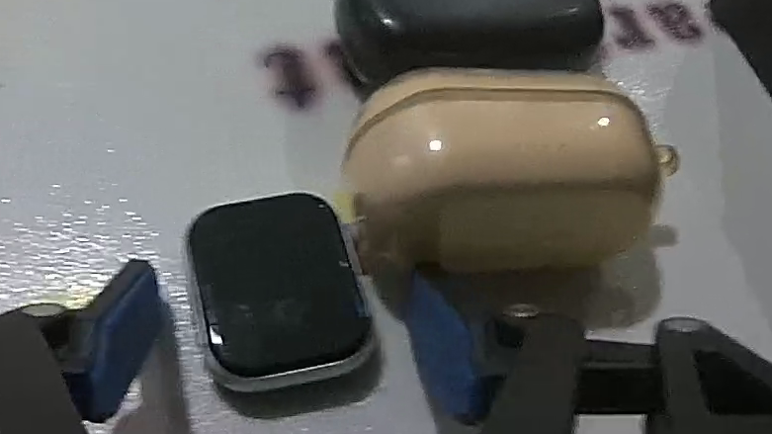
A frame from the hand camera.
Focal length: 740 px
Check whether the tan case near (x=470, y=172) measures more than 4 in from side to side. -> No
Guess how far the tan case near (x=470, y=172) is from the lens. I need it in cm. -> 14.3 cm
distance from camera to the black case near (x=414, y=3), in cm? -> 19.2 cm
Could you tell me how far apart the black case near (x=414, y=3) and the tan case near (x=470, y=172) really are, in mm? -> 63 mm
